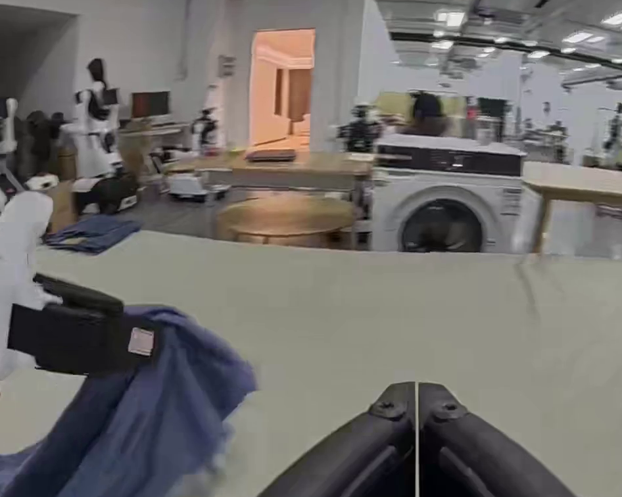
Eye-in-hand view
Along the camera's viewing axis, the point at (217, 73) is 582 cm out.
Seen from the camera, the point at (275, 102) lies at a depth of 659 cm.
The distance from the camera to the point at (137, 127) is 489 cm.
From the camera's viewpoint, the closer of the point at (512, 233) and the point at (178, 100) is the point at (512, 233).
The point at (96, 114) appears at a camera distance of 332 cm.
